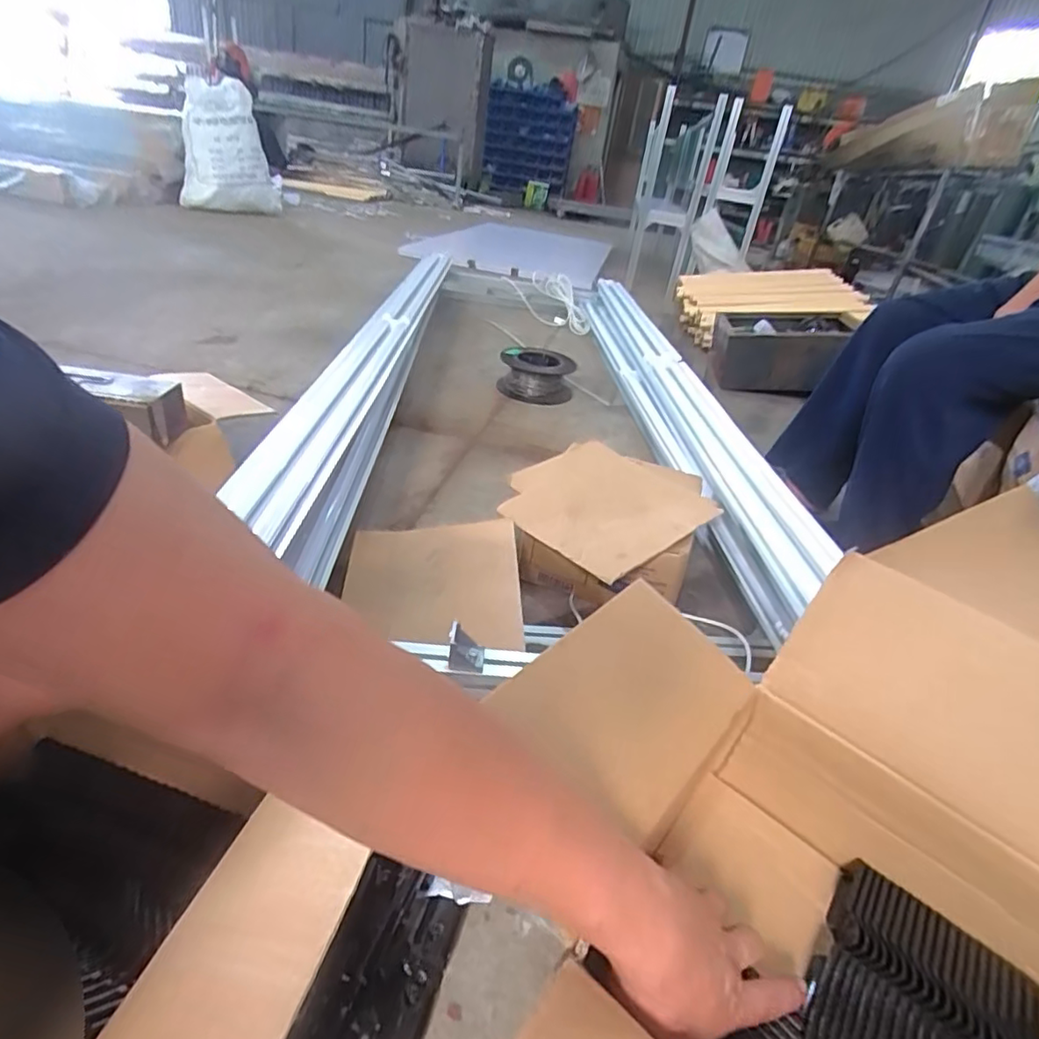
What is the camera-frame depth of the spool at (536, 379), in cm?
182.6
